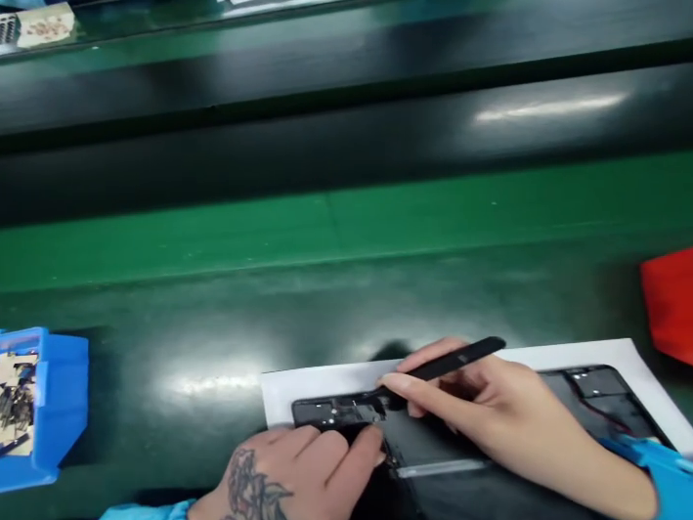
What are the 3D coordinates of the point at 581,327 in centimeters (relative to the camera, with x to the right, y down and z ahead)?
(18.0, 7.3, 32.0)

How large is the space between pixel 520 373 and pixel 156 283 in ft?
0.968

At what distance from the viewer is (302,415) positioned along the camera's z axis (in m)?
0.241

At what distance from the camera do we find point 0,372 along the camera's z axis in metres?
0.206

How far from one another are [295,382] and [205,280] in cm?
14.7

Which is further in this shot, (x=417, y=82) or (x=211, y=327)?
(x=417, y=82)

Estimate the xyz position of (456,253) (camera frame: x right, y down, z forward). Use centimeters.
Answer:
(9.8, -0.9, 34.1)

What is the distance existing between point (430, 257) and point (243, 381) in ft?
0.748

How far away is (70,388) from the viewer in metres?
0.195

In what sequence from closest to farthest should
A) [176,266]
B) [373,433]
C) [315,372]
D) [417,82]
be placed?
[373,433], [315,372], [176,266], [417,82]

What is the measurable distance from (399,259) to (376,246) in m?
0.027

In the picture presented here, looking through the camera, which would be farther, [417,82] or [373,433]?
[417,82]

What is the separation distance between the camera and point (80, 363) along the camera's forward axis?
216mm

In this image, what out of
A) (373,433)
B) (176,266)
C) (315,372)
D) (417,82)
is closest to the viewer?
(373,433)

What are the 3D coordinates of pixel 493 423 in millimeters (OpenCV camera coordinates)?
(76, 119, 203)

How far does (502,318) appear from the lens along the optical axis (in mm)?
313

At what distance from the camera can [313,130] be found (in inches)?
19.44

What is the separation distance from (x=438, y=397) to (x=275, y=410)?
0.120 m

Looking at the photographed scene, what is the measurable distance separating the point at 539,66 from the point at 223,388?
925mm

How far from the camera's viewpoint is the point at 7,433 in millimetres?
186

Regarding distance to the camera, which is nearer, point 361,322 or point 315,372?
point 315,372

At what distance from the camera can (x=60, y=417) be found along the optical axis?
17.6cm

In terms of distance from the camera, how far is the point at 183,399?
23.2cm
